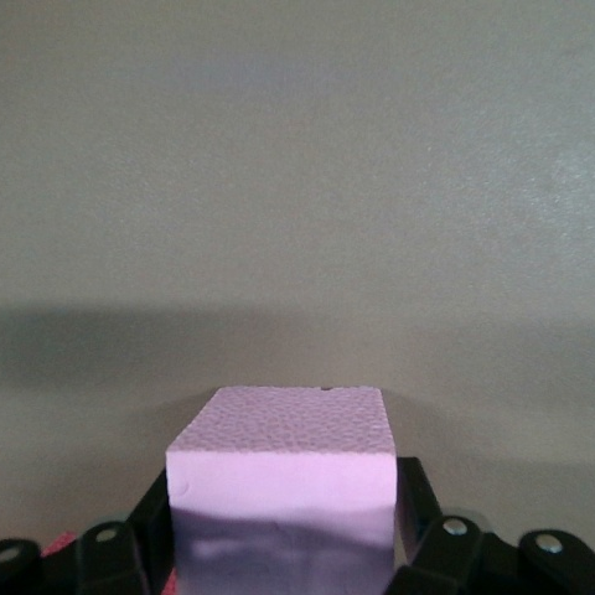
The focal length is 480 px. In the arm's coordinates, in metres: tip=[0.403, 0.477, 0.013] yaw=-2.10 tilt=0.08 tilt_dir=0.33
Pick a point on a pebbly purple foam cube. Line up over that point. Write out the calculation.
Pebbly purple foam cube: pixel (280, 474)
Spot straight below the gripper: (294, 474)
Error right in the picture ≈ 0.001 m
Error up in the picture ≈ 0.019 m
Picture right, in the arm's axes = (cos(yaw), sin(yaw)) = (cos(-2.10), sin(-2.10)) = (-0.505, -0.863)
Picture up, in the arm's axes = (-sin(yaw), cos(yaw)) = (0.863, -0.505)
Move = error right × picture right + error up × picture up = 0.001 × (-0.505, -0.863) + 0.019 × (0.863, -0.505) = (0.016, -0.010) m
Goal = tip + move = (0.403, 0.477) + (0.016, -0.010) = (0.419, 0.467) m
Length of the move = √(0.016² + (-0.010)²) = 0.019 m
Lined up before moving (within 0.02 m)? 0.019 < 0.02, so yes
